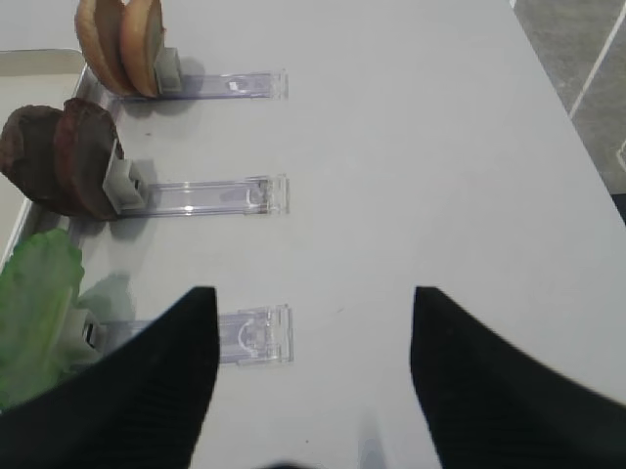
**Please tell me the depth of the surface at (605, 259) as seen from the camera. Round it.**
It's roughly 36 cm from the lens.

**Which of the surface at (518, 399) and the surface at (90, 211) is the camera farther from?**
The surface at (90, 211).

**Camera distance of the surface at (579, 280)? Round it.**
It's 35 cm away.

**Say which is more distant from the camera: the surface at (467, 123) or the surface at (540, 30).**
It would be the surface at (540, 30).

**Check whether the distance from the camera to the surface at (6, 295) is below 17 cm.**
Nope

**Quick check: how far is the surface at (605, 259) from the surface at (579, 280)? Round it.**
3 cm or so.

